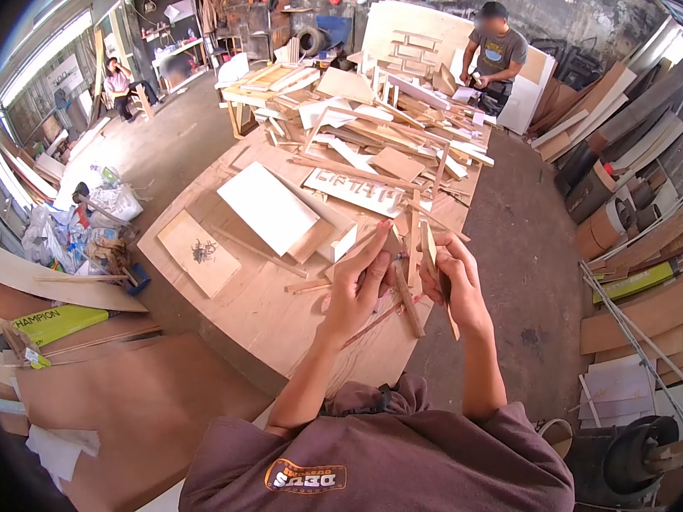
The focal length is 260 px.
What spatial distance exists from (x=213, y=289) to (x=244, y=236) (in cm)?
23.0

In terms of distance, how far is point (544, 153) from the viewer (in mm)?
2225

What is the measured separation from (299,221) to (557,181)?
277.9 cm

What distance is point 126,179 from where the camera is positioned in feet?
6.209

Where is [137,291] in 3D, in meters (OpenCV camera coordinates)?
(-1.524, 0.275, 1.492)

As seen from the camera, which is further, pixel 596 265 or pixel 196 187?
pixel 596 265

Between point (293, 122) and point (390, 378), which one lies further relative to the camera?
point (293, 122)

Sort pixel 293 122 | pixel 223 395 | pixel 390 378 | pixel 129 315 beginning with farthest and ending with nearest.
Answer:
pixel 129 315 → pixel 293 122 → pixel 223 395 → pixel 390 378

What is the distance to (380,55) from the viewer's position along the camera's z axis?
8.372 feet

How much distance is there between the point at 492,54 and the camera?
1.277 metres

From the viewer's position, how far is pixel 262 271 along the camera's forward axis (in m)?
0.891

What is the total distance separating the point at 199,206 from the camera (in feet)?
3.308

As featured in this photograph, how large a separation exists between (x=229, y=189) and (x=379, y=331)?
28.85 inches

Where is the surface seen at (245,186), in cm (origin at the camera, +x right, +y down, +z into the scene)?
(-36.6, -25.7, 91.9)

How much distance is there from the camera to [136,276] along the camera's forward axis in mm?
1491

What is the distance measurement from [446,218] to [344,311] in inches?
33.34

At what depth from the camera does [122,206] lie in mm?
1651

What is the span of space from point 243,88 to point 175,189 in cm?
111.9

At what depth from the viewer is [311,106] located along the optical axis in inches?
48.21

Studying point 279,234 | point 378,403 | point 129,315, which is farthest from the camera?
point 129,315

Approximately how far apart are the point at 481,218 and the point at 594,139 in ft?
5.701

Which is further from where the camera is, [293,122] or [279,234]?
[293,122]

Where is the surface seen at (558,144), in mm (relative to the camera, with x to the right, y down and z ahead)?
(2455, -1262, 2009)
